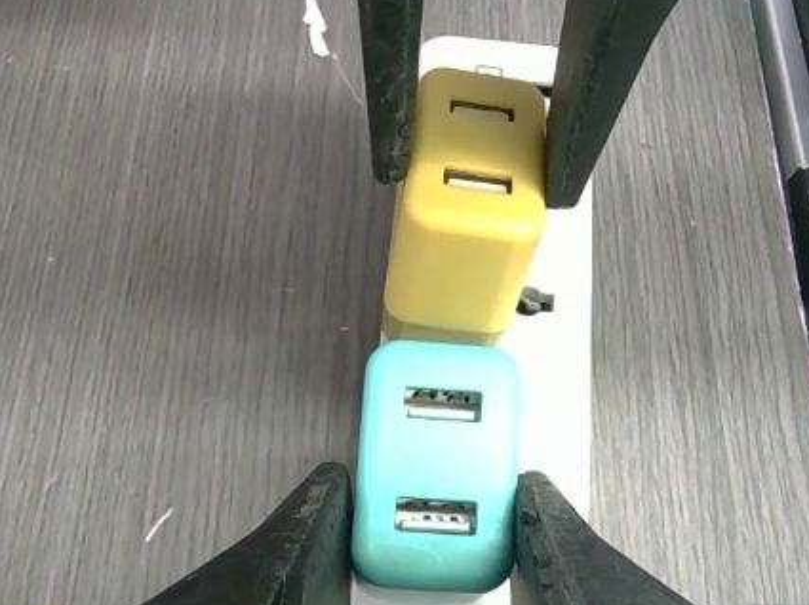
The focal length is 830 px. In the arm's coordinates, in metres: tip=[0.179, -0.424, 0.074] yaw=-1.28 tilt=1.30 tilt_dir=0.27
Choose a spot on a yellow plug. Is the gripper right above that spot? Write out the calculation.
Yellow plug: pixel (471, 214)
Going straight down, the gripper lands at: (425, 488)
Error right in the image ≈ 0.007 m
Error up in the image ≈ 0.042 m
Image right, in the arm's axes = (cos(yaw), sin(yaw)) = (cos(-1.28), sin(-1.28)) = (0.287, -0.958)
Image up, in the arm's axes = (-sin(yaw), cos(yaw)) = (0.958, 0.287)
Move = error right × image right + error up × image up = 0.007 × (0.287, -0.958) + 0.042 × (0.958, 0.287) = (0.042, 0.005) m
Target = tip + move = (0.179, -0.424) + (0.042, 0.005) = (0.221, -0.419) m
Distance to move = √(0.042² + 0.005²) = 0.042 m
Lined up (within 0.02 m)? 0.042 ≥ 0.02, so no
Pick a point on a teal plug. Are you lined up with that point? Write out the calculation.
Teal plug: pixel (442, 392)
Going straight down, the gripper lands at: (425, 488)
Error right in the image ≈ 0.002 m
Error up in the image ≈ 0.009 m
Image right, in the arm's axes = (cos(yaw), sin(yaw)) = (cos(-1.28), sin(-1.28)) = (0.287, -0.958)
Image up, in the arm's axes = (-sin(yaw), cos(yaw)) = (0.958, 0.287)
Move = error right × image right + error up × image up = 0.002 × (0.287, -0.958) + 0.009 × (0.958, 0.287) = (0.009, 0.001) m
Target = tip + move = (0.179, -0.424) + (0.009, 0.001) = (0.188, -0.423) m
Distance to move = √(0.009² + 0.001²) = 0.009 m
Lined up (within 0.02 m)? 0.009 < 0.02, so yes
